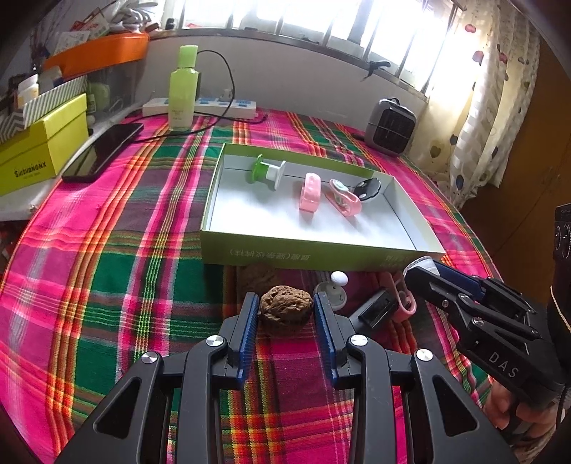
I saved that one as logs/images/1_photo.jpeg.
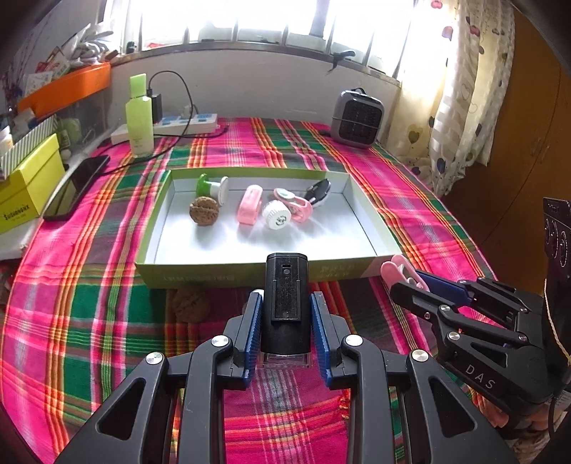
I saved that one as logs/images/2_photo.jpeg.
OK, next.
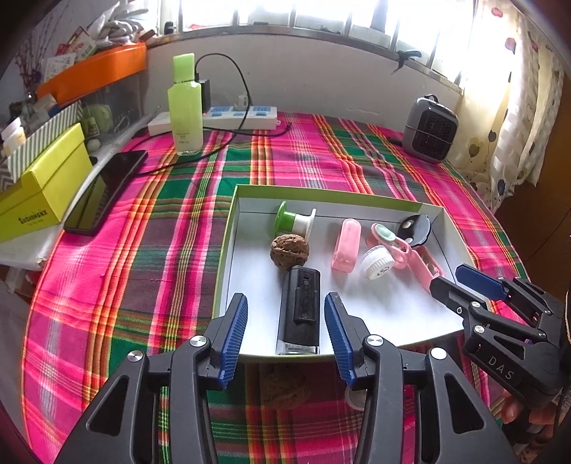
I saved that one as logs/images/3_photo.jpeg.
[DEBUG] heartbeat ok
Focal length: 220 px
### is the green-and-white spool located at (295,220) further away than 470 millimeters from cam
No

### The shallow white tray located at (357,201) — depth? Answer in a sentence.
By my estimate, the shallow white tray located at (357,201) is 212 millimeters from the camera.

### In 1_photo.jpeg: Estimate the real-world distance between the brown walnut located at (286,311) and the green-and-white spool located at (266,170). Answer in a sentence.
distance from the brown walnut located at (286,311) to the green-and-white spool located at (266,170) is roughly 169 millimeters

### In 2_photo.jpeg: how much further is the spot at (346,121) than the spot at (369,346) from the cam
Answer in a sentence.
From the camera, the spot at (346,121) is more distant than the spot at (369,346) by 356 millimeters.

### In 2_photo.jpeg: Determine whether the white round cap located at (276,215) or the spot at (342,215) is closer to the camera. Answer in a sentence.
Between the white round cap located at (276,215) and the spot at (342,215), the lens is nearest to the white round cap located at (276,215).

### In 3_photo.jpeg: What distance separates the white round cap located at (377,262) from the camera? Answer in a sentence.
In camera coordinates, the white round cap located at (377,262) has a depth of 170 millimeters.

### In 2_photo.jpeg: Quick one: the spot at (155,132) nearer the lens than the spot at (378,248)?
No

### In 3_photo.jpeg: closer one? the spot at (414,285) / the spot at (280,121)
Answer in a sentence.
Between the spot at (414,285) and the spot at (280,121), the one closer to the camera is the spot at (414,285).

